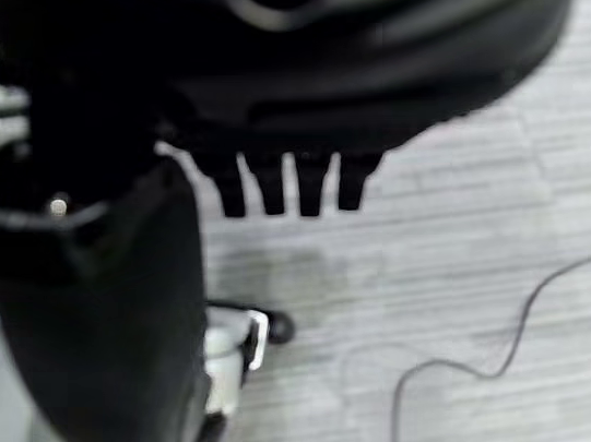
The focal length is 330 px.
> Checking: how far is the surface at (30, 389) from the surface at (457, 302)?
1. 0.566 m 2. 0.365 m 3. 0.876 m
1. 0.566 m
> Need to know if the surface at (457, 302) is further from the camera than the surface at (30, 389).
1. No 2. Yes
2. Yes
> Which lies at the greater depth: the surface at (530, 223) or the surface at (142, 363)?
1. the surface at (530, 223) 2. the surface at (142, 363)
1. the surface at (530, 223)
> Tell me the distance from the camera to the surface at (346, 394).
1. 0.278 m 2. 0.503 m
2. 0.503 m
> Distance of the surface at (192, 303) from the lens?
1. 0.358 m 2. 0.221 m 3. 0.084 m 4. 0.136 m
3. 0.084 m
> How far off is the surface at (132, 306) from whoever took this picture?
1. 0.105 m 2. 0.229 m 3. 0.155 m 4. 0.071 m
4. 0.071 m
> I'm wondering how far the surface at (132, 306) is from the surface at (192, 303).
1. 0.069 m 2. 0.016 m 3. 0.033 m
2. 0.016 m
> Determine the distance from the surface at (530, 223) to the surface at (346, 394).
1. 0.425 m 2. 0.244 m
1. 0.425 m
